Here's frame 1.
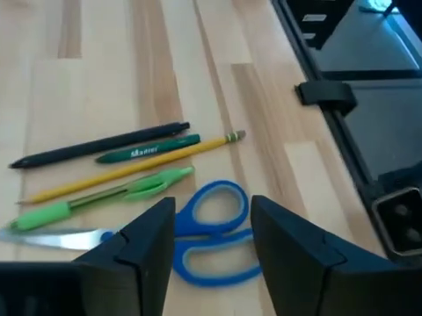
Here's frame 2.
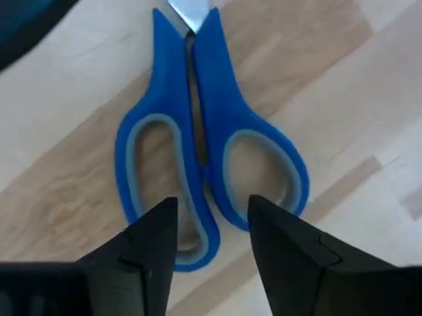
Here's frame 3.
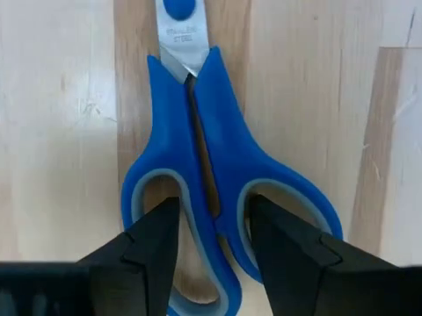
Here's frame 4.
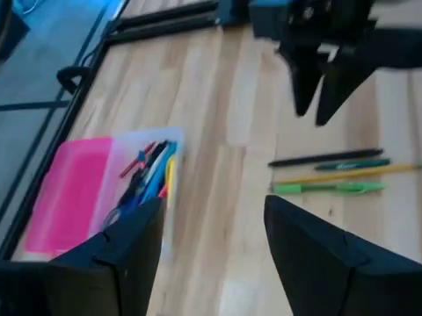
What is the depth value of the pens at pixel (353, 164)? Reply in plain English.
38.7 centimetres, roughly.

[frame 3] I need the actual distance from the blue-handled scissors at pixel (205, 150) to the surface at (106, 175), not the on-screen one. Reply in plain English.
That's roughly 3.7 centimetres.

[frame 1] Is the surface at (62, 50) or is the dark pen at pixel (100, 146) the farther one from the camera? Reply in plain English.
I'd go with the surface at (62, 50).

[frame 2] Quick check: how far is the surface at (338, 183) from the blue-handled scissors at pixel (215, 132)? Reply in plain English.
6.5 centimetres

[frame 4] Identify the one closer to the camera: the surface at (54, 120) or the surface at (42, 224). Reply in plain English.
Pretty sure it's the surface at (42, 224).

